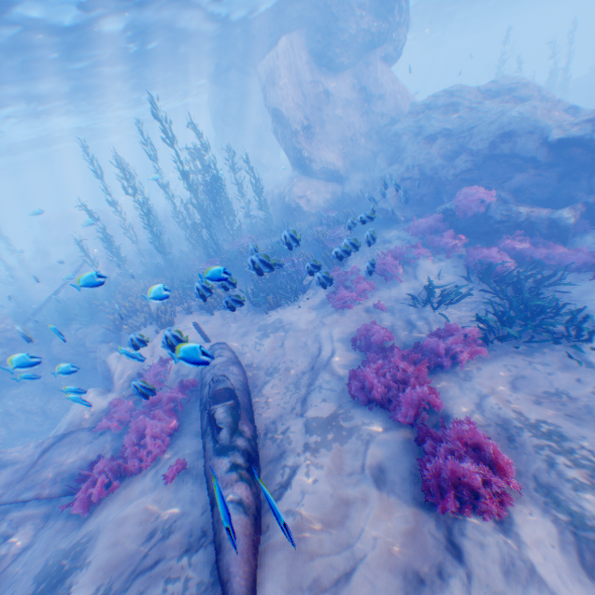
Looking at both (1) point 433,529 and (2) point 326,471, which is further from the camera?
(2) point 326,471

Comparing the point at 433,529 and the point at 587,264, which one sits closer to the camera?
the point at 433,529

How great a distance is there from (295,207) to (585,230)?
13.0m

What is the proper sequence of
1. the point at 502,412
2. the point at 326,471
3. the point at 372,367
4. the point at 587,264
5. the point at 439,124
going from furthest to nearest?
the point at 439,124, the point at 587,264, the point at 372,367, the point at 502,412, the point at 326,471

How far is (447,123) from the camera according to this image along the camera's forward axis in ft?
46.9

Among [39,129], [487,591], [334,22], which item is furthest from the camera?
[39,129]

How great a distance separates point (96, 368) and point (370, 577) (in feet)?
50.1

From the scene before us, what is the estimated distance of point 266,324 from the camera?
37.2 feet

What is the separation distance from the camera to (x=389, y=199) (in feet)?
48.2

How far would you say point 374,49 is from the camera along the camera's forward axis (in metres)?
18.4

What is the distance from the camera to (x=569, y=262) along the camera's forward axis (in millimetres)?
9103

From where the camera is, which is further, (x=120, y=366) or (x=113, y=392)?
(x=120, y=366)

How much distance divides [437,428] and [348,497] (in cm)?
188

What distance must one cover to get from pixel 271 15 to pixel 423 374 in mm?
23013

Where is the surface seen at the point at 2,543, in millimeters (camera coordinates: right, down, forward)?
(-6717, 5592, 6778)

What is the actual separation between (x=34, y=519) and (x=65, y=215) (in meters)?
39.6

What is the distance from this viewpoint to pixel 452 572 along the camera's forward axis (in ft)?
10.6

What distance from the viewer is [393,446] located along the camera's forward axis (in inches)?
206

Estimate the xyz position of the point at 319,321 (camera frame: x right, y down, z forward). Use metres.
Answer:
(0.78, 0.85, 10.44)

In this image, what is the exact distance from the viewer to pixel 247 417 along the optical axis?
665 centimetres

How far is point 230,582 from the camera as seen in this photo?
3.49 meters

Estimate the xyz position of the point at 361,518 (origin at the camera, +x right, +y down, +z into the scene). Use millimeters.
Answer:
(870, 2993, 4035)

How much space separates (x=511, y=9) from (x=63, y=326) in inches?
2688
